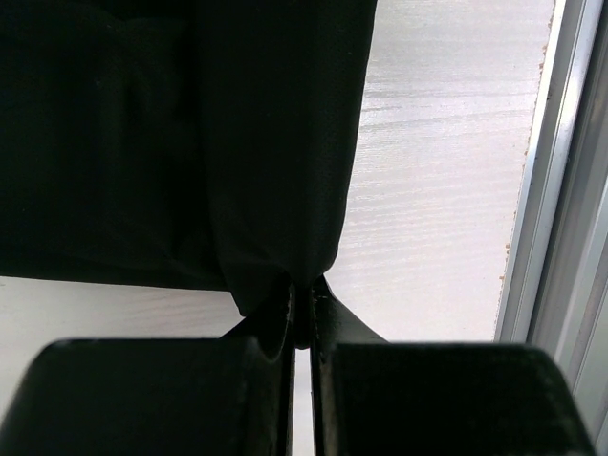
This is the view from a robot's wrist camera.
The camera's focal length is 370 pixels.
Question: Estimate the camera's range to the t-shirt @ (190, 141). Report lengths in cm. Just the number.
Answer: 14

